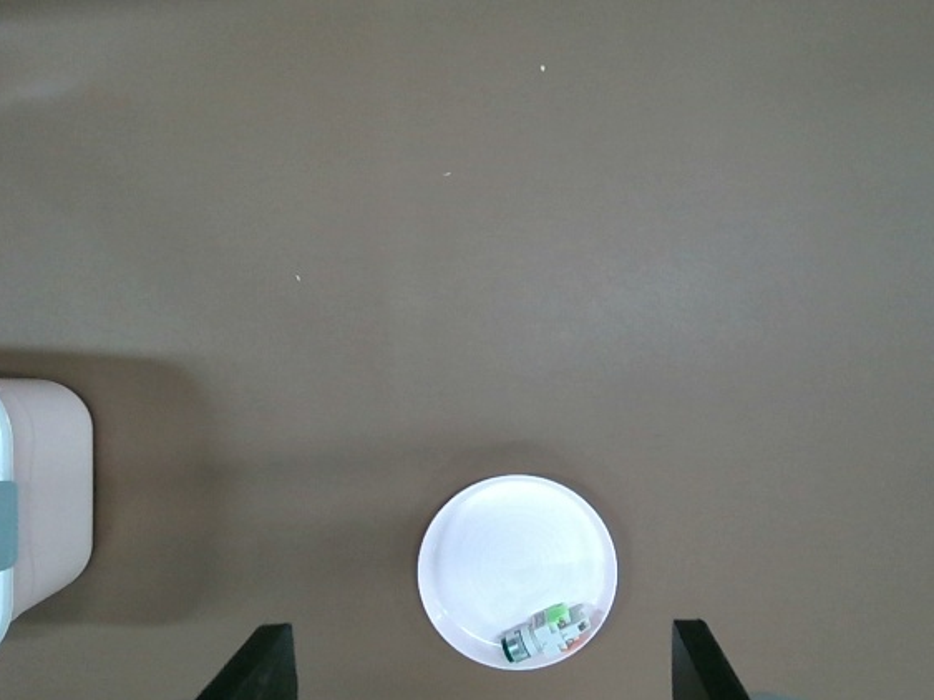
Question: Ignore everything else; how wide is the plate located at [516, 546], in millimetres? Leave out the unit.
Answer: 184

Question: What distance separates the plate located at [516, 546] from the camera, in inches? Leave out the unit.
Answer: 23.8

